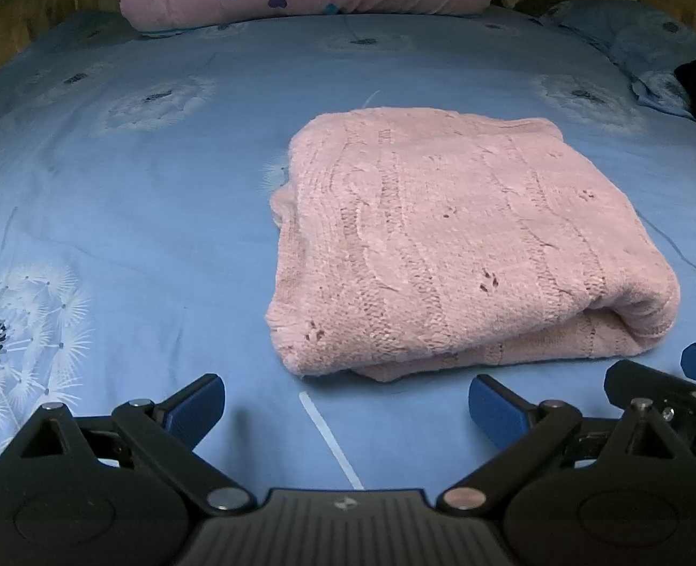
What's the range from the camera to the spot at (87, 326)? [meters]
~0.21 m
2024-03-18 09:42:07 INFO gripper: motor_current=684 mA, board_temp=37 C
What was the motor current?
684 mA
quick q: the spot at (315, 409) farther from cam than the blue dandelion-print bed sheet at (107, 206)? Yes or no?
no
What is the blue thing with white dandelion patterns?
A bed sheet
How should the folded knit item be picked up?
Gently, by a folded edge, without snagging the knit
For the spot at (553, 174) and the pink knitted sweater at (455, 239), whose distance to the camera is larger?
the spot at (553, 174)
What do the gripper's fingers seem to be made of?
They seem to be made of black plastic with blue pads at the tips.
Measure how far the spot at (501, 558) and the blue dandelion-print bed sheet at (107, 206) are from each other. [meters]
~0.36 m
